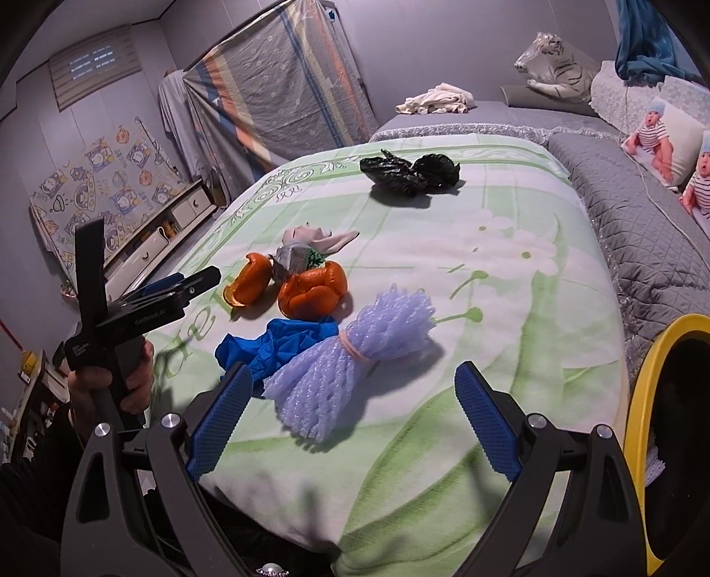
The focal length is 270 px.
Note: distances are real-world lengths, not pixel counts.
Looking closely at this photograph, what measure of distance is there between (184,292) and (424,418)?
0.199 m

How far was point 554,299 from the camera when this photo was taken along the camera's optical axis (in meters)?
0.181

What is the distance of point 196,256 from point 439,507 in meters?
0.555

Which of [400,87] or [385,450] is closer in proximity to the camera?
[385,450]

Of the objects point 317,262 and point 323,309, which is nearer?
point 323,309

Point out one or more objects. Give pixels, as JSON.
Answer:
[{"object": "foam net", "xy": [351, 351]}, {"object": "yellow bin", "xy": [644, 400]}]

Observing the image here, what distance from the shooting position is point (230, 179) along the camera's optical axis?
2444 mm

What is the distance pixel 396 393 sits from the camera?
17.6 cm

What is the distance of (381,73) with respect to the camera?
5.662 ft

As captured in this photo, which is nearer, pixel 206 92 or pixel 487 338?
pixel 487 338

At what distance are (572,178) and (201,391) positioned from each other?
1.110 metres

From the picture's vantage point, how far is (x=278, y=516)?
123mm

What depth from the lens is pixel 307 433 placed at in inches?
5.97

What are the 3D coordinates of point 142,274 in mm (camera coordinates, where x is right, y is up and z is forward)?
(-2068, 141, 2055)

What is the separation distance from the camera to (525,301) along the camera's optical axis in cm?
19.1

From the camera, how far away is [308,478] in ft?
0.462

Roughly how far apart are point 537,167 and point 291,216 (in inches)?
17.06

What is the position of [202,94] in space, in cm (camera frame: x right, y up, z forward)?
(-143.0, 182.2, 176.7)
